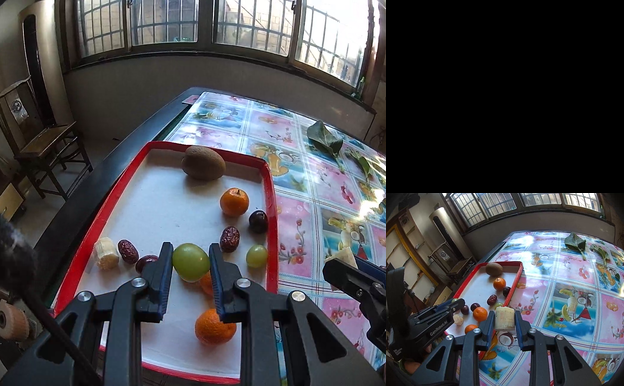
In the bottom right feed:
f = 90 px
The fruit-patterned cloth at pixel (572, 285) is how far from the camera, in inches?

Roughly 7.4 in

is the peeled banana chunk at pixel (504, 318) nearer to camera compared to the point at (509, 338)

Yes

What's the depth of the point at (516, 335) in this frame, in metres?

Roughly 0.174 m

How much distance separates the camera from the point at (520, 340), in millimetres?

Roughly 71 mm

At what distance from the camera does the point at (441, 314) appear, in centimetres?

Roughly 10.7 cm

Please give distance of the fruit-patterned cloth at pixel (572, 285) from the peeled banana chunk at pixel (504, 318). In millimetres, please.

Roughly 199 mm

